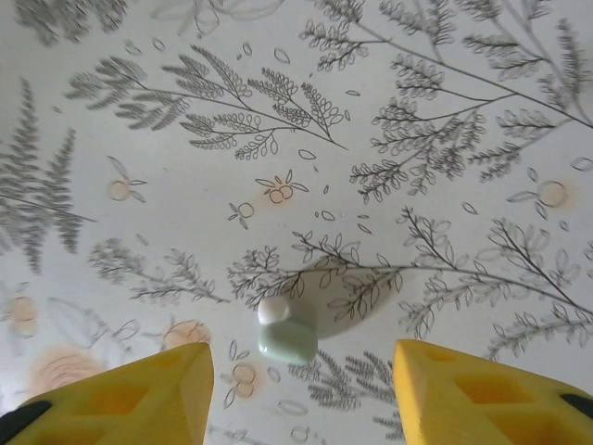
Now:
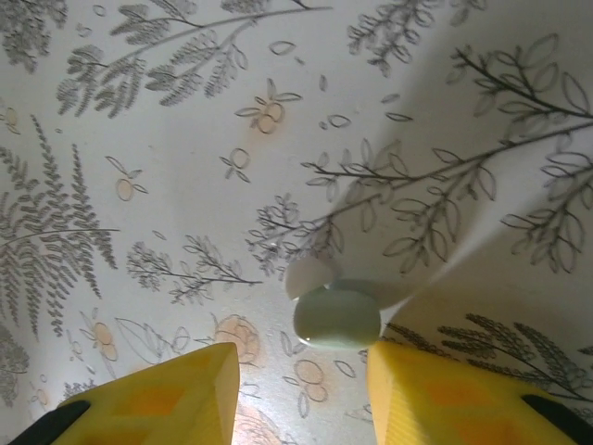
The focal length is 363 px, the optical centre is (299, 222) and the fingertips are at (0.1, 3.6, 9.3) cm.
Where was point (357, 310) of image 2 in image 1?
[304, 337]
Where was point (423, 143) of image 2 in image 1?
[373, 248]
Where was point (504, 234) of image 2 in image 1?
[398, 311]
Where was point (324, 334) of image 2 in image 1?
[280, 349]
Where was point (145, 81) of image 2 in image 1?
[182, 119]
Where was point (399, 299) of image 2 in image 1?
[329, 335]
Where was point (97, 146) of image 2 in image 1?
[102, 144]
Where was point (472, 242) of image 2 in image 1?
[380, 311]
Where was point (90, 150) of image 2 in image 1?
[91, 143]
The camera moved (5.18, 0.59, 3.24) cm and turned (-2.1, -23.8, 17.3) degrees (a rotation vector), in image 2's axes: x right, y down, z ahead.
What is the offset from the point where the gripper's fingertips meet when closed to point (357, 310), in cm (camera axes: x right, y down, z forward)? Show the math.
In image 1: (304, 337)
Lens distortion: small
With the camera's turn undone = (304, 337) rotated by (2.1, 23.8, -17.3) degrees = (500, 303)
Disparity in x = 500 - 357 = 143 px
Pixels from centre = 500 - 299 = 201 px
Depth = (focal length * move right - pixels from centre * move ahead) / disparity = (363 * 5.18 - 201 * 3.24) / 143 = (1880.34 - 651.24) / 143 = 1229.1 / 143 = 8.6 cm
Right of the camera = (x - centre x) * depth / focal length = (357 - 299) * 8.6 / 363 = 1.4 cm
Down from the camera = (y - centre y) * depth / focal length = (310 - 222) * 8.6 / 363 = 2.1 cm
From the fingertips = (right, down, depth) - fingertips = (1.4, 2.1, 8.6) - (0.1, 3.6, 9.3) = (1.3, -1.5, -0.7) cm
Between the fingers? maybe
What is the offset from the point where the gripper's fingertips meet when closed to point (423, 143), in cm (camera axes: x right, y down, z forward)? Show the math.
In image 1: (373, 248)
Lens distortion: small
With the camera's turn undone = (373, 248) rotated by (2.1, 23.8, -17.3) degrees = (557, 185)
Disparity in x = 557 - 423 = 134 px
Pixels from centre = 557 - 299 = 258 px
Depth = (focal length * move right - pixels from centre * move ahead) / disparity = (363 * 5.18 - 258 * 3.24) / 134 = (1880.34 - 835.92) / 134 = 1044.42 / 134 = 7.8 cm
Right of the camera = (x - centre x) * depth / focal length = (423 - 299) * 7.8 / 363 = 2.7 cm
Down from the camera = (y - centre y) * depth / focal length = (143 - 222) * 7.8 / 363 = -1.7 cm
From the fingertips = (right, down, depth) - fingertips = (2.7, -1.7, 7.8) - (0.1, 3.6, 9.3) = (2.6, -5.3, -1.5) cm
Between the fingers? no
